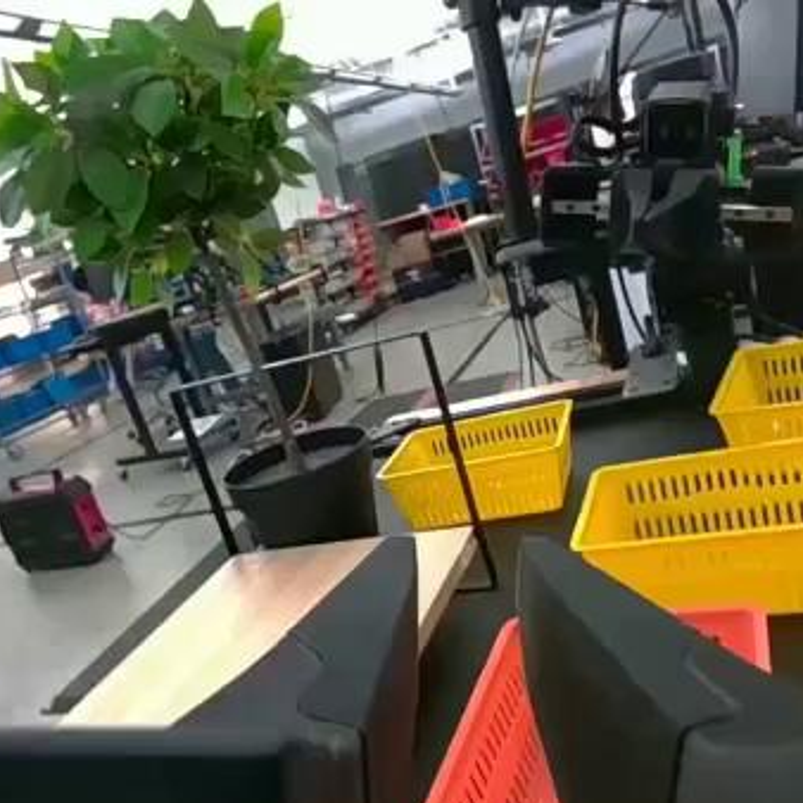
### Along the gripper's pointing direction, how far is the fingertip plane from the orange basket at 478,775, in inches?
approx. 6.7 in

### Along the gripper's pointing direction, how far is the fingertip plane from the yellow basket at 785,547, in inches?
approx. 12.6 in

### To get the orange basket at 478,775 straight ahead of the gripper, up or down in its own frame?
down

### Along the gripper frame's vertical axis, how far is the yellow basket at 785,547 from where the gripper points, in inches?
down: 6.7 in

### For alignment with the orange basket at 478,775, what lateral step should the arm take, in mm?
right: 25 mm

